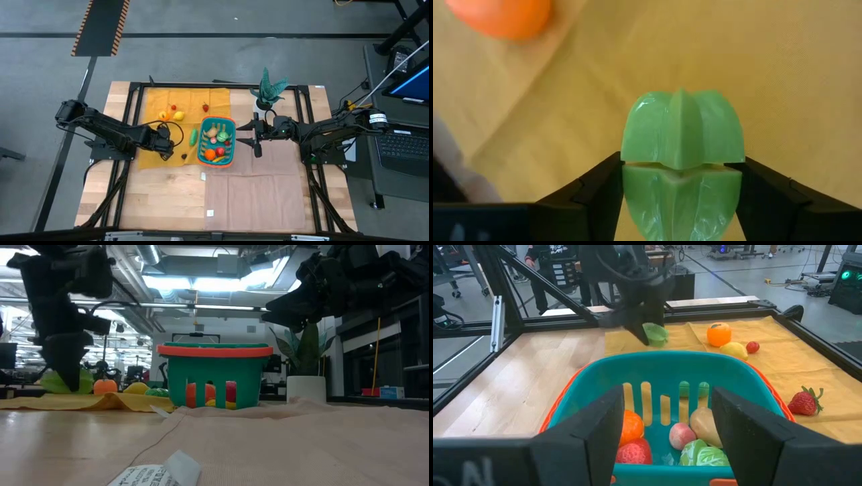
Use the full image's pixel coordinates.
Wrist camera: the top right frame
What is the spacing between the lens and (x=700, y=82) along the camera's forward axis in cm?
13.1

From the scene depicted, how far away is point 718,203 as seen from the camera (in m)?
0.088

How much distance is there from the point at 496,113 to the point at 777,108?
18.3cm

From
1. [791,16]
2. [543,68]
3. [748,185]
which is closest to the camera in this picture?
[748,185]

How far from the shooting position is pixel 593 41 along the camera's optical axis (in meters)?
0.141

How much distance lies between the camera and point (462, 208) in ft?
0.114

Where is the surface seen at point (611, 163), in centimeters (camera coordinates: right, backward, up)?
(-1.5, -8.6, -1.6)

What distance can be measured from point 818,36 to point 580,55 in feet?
0.460

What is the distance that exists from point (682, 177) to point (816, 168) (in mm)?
89

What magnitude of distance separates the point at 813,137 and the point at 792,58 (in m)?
0.046

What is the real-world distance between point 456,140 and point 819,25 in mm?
244

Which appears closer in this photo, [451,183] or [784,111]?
[784,111]

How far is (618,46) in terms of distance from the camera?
0.456 ft

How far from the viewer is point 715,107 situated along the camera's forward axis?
0.092 meters

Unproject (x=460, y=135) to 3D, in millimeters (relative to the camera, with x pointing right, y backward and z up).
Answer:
(-135, -154, -9)

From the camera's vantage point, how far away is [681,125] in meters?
0.088

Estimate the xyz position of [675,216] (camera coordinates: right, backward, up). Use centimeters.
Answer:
(1.0, -8.7, -3.8)

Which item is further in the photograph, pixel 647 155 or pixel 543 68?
pixel 543 68

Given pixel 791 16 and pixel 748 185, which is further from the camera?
pixel 791 16

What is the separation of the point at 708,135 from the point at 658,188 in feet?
0.097

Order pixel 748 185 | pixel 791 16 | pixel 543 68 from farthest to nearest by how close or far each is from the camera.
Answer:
pixel 543 68 → pixel 791 16 → pixel 748 185

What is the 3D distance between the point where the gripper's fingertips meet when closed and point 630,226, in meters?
0.060

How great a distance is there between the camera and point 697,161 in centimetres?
8.8

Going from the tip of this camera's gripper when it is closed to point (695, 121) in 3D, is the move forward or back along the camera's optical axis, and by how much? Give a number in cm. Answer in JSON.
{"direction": "back", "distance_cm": 1.9}

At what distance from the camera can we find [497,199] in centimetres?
15.0

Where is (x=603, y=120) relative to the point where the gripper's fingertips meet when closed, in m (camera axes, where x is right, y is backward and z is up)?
(-0.040, -0.031, 0.021)

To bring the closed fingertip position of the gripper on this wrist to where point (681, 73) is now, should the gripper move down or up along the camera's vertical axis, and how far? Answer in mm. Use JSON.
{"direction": "up", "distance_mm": 49}
